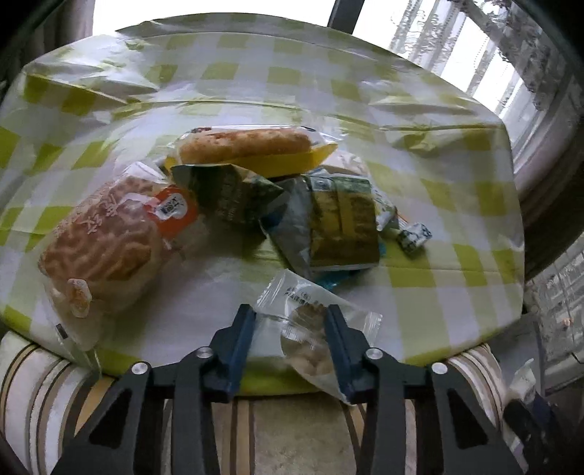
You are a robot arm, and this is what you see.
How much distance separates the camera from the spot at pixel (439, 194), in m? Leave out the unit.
0.257
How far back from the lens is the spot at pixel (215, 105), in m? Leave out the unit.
0.254
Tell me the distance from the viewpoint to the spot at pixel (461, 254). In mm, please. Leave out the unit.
206
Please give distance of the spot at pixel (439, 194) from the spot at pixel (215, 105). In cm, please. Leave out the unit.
33.8
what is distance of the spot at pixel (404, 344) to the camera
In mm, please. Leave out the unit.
137
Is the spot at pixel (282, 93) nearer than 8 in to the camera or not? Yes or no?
No
